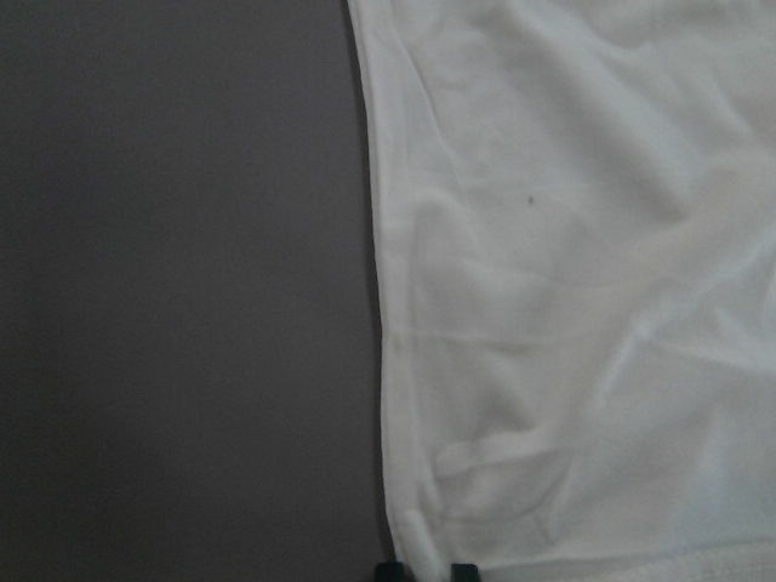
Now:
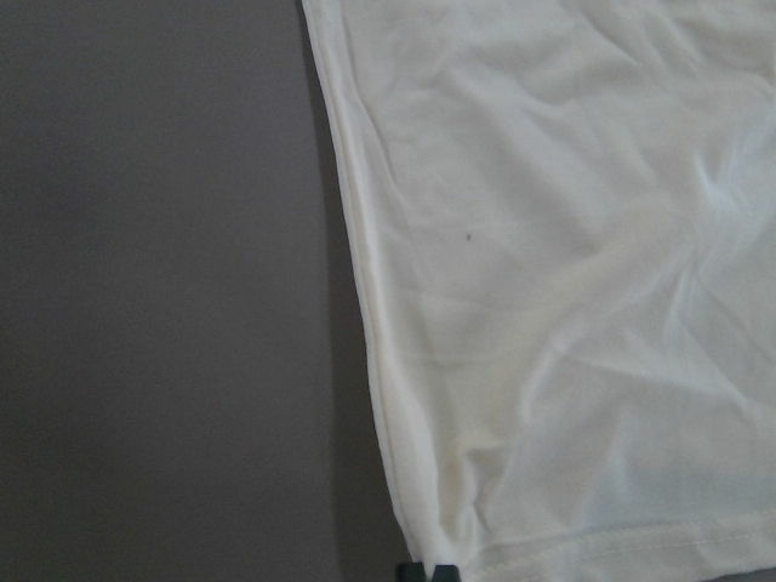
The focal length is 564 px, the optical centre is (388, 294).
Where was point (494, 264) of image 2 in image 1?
[561, 232]
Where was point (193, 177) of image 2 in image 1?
[207, 129]
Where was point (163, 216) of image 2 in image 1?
[172, 174]
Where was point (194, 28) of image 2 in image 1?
out of view
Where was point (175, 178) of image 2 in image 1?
[186, 130]
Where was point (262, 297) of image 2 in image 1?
[288, 269]
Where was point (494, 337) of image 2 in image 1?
[563, 318]
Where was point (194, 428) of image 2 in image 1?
[207, 424]
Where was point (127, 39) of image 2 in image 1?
out of view
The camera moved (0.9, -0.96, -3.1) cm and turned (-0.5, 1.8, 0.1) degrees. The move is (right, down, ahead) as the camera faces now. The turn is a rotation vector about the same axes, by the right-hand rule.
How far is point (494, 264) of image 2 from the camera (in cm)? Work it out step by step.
Match in image 1: (561, 232)
Lens distortion: small
Without the rotation = (561, 232) rotated by (0.5, -1.8, -0.1) degrees = (542, 227)
Shift in x = 542 - 494 = 48 px
Pixels from centre = 542 - 388 = 154 px
Depth = (focal length * move right - pixels from centre * move ahead) / shift = (564 * 0.9 - 154 * (-3.1)) / 48 = (507.6 - (-477.4)) / 48 = 985 / 48 = 20.5 cm
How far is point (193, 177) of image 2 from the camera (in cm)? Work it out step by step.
Match in image 1: (207, 129)
Lens distortion: small
Without the rotation = (207, 129) rotated by (0.5, -1.8, -0.1) degrees = (186, 122)
Shift in y = 122 - 177 = -55 px
Pixels from centre = 122 - 294 = -172 px
Depth = (focal length * move down - pixels from centre * move ahead) / shift = (564 * (-0.96) - (-172) * (-3.1)) / (-55) = (-541.44 - 533.2) / (-55) = -1074.64 / (-55) = 19.5 cm
